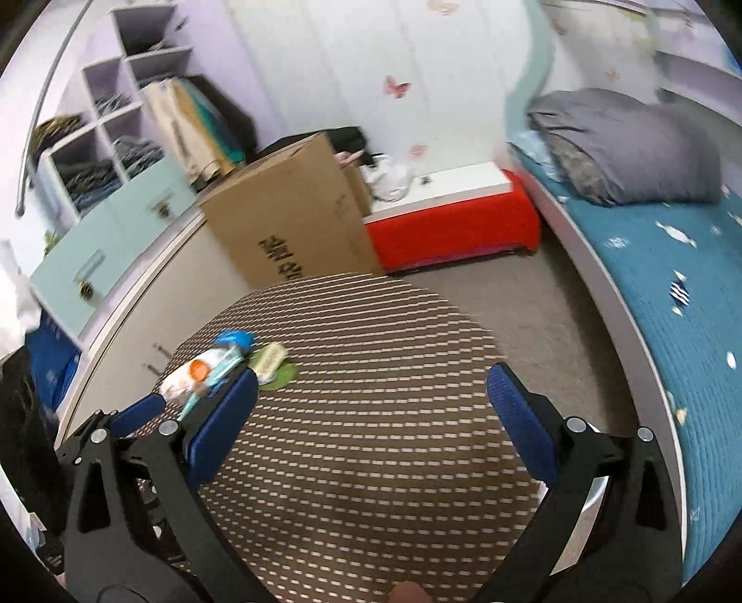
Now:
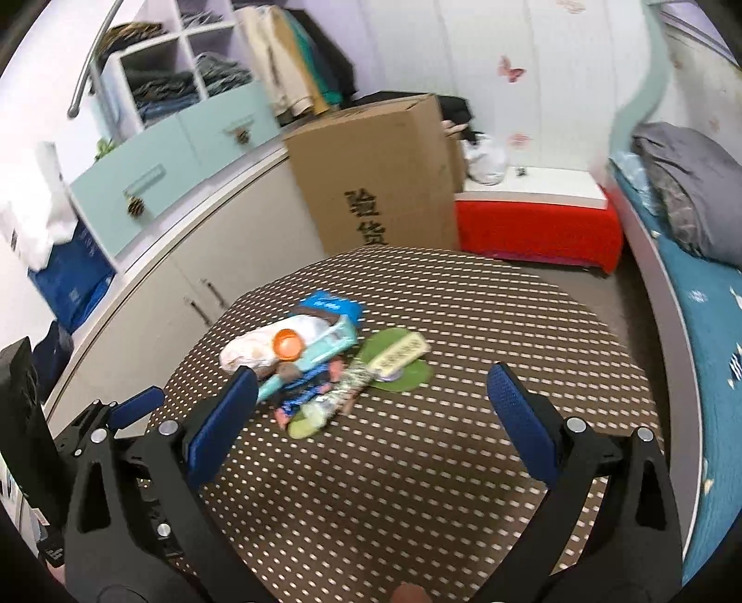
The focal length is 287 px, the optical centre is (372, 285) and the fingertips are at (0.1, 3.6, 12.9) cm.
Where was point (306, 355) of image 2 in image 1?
[211, 375]
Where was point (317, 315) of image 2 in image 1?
[222, 347]
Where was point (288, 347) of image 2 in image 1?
[199, 372]
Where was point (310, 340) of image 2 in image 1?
[213, 364]
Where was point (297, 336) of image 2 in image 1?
[204, 364]
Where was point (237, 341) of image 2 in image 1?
[169, 376]
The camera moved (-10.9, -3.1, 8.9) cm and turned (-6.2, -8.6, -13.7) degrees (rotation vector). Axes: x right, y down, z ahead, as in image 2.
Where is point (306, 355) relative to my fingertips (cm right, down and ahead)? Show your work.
In image 1: (211, 375)
Lens distortion: too large to triangulate
Estimated depth ≈ 25.1 cm
Right of the camera ≈ -6.0 cm
Down from the camera ≈ 6.3 cm
Offset = (right, down, depth) − fingertips = (-6.0, 6.3, 25.1) − (0.1, 3.6, 12.9) = (-6.1, 2.7, 12.2) cm
If I closed now, would that point be between the fingertips? no
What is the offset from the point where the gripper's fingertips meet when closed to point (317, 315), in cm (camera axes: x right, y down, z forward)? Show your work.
In image 1: (222, 347)
Lens distortion: too large to triangulate
Estimated depth ≈ 31.3 cm
Right of the camera = (x − centre x) × depth ÷ focal length = (317 − 372) × 31.3 ÷ 287 = -6.0 cm
Down from the camera = (y − centre y) × depth ÷ focal length = (315 − 285) × 31.3 ÷ 287 = 3.3 cm
Offset = (right, down, depth) − fingertips = (-6.0, 3.3, 31.3) − (0.1, 3.6, 12.9) = (-6.1, -0.3, 18.4) cm
If I closed now, would that point be between the fingertips? no
